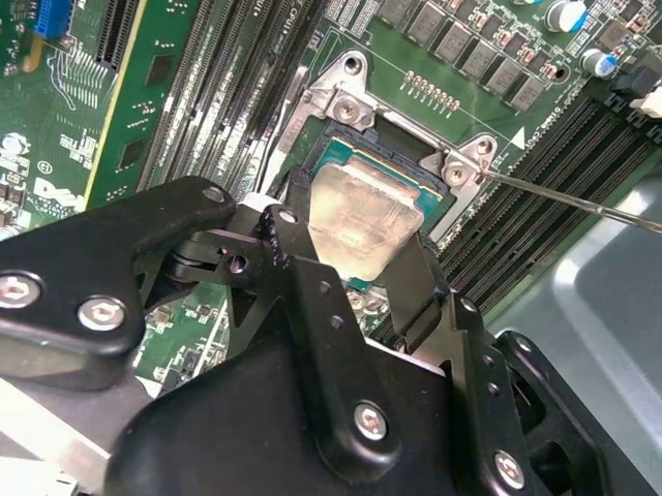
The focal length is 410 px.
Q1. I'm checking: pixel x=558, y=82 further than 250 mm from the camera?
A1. No

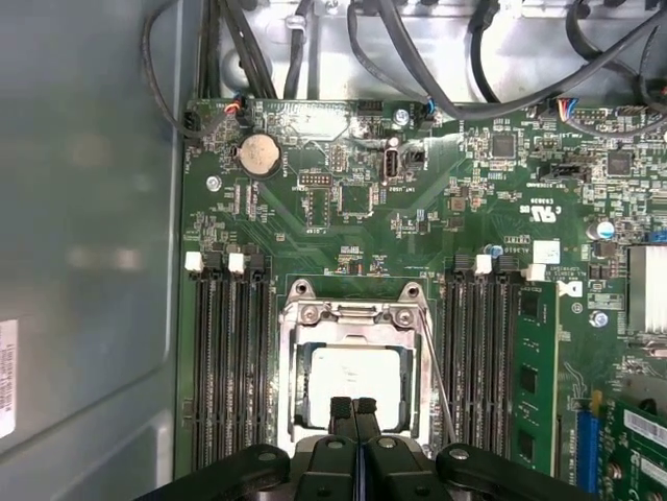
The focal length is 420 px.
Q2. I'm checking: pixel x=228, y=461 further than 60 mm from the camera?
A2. Yes

